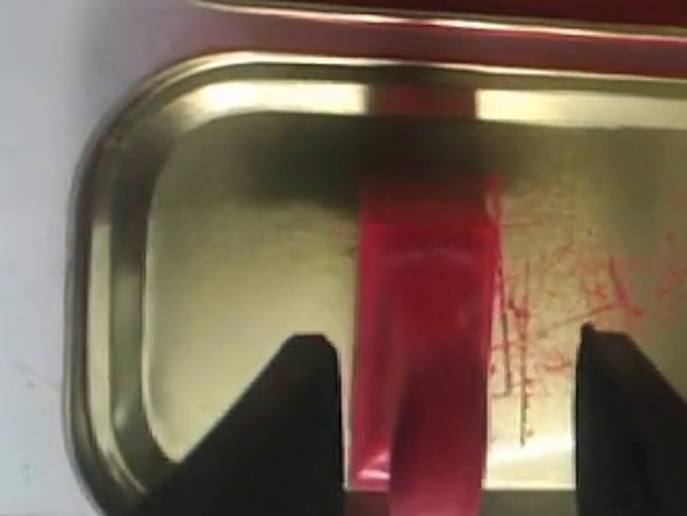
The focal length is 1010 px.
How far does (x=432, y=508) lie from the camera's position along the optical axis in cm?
13.4

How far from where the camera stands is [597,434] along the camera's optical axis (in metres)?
0.11

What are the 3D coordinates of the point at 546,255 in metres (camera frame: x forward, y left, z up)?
(0.178, -0.036, 0.000)

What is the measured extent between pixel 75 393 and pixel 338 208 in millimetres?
51

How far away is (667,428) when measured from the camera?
0.09 meters

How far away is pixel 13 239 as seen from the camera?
0.18m

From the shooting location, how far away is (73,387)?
17.2 cm

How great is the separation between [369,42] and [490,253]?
1.54 inches

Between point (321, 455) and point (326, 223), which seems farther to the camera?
point (326, 223)

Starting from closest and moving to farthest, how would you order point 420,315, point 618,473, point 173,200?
point 618,473 → point 420,315 → point 173,200

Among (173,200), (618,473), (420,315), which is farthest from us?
(173,200)

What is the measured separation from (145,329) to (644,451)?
105mm

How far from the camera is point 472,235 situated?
0.502 feet

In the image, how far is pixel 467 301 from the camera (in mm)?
149

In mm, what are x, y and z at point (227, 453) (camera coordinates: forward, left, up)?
(91, 10, -17)

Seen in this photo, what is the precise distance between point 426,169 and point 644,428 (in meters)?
0.09

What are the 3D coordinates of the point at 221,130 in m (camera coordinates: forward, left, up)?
(0.168, 0.020, 0.021)

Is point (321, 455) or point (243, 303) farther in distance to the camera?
point (243, 303)

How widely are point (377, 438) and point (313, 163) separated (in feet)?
0.15

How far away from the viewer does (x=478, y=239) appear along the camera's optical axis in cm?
15.3

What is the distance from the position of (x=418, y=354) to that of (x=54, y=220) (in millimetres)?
70

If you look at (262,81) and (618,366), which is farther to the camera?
(262,81)

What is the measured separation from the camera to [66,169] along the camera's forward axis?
0.18 meters
